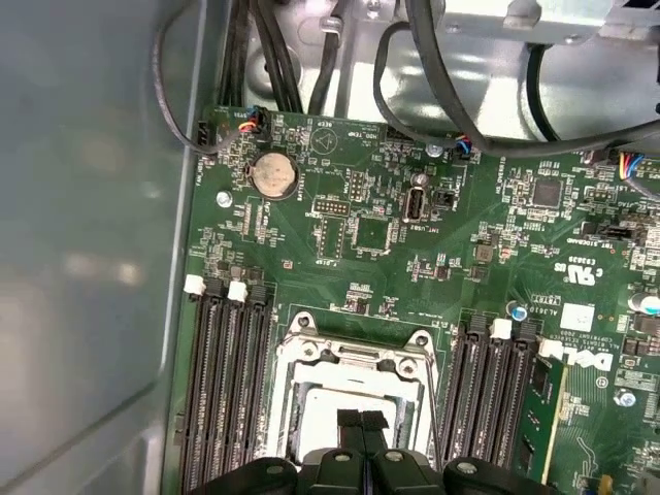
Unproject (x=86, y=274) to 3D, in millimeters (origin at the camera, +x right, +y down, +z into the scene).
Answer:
(-81, 7, 136)

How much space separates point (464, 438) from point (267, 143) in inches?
6.53

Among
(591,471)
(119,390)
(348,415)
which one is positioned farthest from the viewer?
(591,471)

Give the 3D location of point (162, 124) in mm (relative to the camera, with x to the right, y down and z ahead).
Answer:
(-68, -53, 168)

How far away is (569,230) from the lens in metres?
0.18

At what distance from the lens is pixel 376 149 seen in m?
0.19

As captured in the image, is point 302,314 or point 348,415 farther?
point 302,314

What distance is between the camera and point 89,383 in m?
0.15

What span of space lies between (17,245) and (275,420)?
5.39 inches

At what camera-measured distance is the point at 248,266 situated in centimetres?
19.7

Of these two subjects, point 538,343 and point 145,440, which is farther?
point 145,440

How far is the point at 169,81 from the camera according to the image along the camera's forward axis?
168mm

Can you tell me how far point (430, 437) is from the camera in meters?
0.19

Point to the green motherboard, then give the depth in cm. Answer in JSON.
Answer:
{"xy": [413, 259], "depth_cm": 18.9}

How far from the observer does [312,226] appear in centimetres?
19.3

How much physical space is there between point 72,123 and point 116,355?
88 millimetres

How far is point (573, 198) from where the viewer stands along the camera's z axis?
0.588ft

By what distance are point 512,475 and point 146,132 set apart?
0.17m
